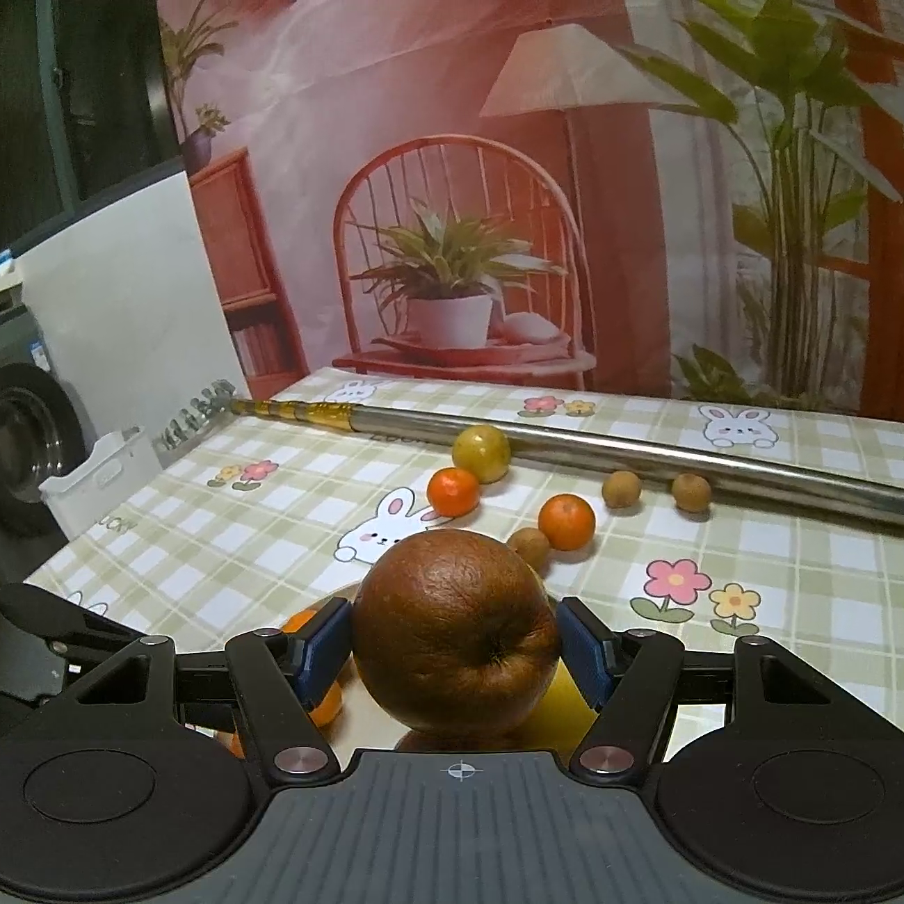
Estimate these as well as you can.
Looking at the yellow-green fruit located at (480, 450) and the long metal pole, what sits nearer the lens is the long metal pole.
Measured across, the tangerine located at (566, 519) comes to 37 mm.
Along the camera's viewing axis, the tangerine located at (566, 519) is 338 mm out.
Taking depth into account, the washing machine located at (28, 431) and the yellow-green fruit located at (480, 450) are 1606 mm apart.
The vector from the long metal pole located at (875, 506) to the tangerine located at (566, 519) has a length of 237 mm.
